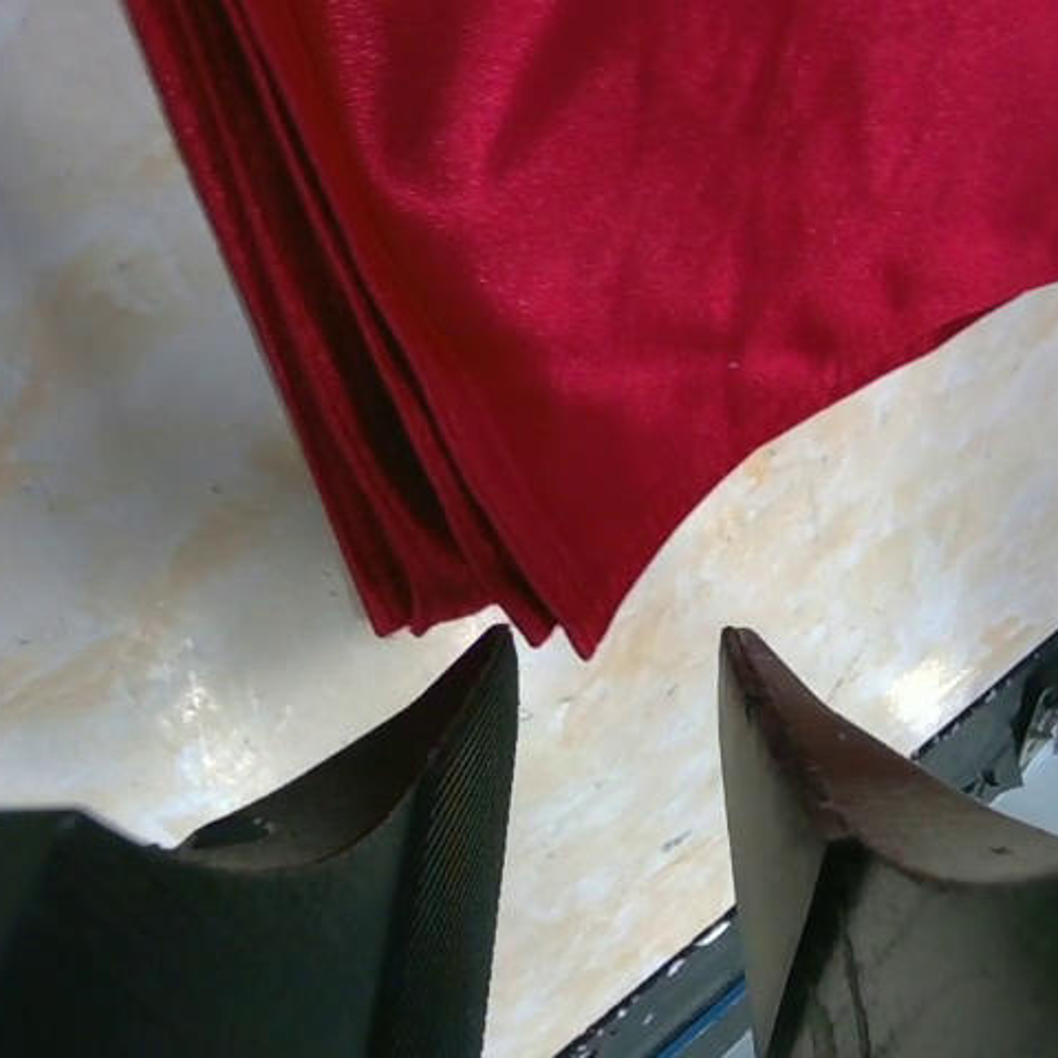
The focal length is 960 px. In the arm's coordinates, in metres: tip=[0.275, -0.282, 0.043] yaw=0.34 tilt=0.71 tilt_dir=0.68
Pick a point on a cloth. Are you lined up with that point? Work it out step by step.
Cloth: pixel (600, 221)
Spot straight below the gripper: (555, 597)
Offset right in the image ≈ 0.016 m
Offset up in the image ≈ 0.058 m
Image right, in the arm's axes = (cos(yaw), sin(yaw)) = (cos(0.34), sin(0.34)) = (0.943, 0.333)
Image up, in the arm's axes = (-sin(yaw), cos(yaw)) = (-0.333, 0.943)
Move = offset right × image right + offset up × image up = 0.016 × (0.943, 0.333) + 0.058 × (-0.333, 0.943) = (-0.004, 0.060) m
Goal = tip + move = (0.275, -0.282) + (-0.004, 0.060) = (0.271, -0.222) m
Length of the move = √((-0.004)² + 0.060²) = 0.060 m
Lined up (within 0.02 m)? 0.060 ≥ 0.02, so no
